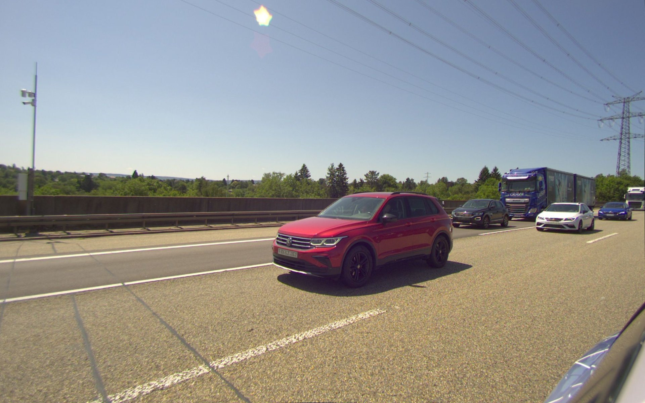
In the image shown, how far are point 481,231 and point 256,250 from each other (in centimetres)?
1086

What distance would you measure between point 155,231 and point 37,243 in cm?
380

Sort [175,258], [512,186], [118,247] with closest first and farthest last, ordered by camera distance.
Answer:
[175,258] < [118,247] < [512,186]

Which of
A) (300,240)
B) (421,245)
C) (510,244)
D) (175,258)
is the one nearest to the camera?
(300,240)

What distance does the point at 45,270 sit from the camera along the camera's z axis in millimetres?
6617

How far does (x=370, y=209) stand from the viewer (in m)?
7.55

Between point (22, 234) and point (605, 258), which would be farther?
point (22, 234)

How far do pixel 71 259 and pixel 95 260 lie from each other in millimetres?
693

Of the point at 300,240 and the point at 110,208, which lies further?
the point at 110,208

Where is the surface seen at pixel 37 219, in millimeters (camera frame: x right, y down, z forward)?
(-9718, 721, 11543)

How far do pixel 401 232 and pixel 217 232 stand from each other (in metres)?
9.91

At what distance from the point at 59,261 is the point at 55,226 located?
21.9ft

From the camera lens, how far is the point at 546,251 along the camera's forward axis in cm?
981

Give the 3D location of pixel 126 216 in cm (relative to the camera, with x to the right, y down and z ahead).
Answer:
(-764, 71, 1328)

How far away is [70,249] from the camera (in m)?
9.29

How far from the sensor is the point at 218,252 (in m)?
8.93

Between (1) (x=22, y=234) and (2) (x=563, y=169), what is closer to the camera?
(1) (x=22, y=234)

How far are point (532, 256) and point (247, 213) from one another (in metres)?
12.2

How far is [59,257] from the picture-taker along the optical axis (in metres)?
8.11

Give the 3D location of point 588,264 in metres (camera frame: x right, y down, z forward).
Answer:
(6.34, 1.51, 7.81)

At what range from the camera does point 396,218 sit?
6.03 metres

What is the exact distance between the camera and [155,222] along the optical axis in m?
15.1

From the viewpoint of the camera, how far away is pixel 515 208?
80.7 feet
